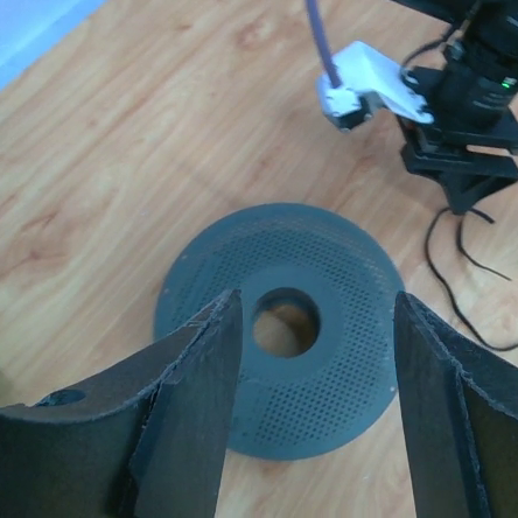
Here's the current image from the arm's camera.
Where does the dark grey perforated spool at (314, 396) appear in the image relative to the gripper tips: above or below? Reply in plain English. In the image, the dark grey perforated spool at (314, 396) is below the gripper tips.
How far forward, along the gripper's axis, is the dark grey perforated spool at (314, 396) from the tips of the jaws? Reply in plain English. About 6.6 cm along the axis.
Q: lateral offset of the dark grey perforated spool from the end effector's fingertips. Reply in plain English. Should be 0.4 cm to the left.
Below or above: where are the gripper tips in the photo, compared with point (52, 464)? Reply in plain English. The gripper tips appear above point (52, 464) in the photo.
